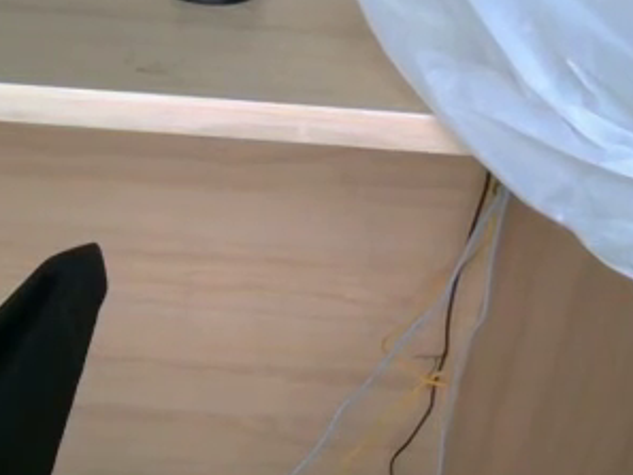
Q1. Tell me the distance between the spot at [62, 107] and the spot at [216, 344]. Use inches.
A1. 26.6

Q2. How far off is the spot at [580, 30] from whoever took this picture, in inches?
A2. 10.8

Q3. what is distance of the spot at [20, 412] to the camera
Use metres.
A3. 0.091

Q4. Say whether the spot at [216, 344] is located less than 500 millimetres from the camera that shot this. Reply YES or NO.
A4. NO

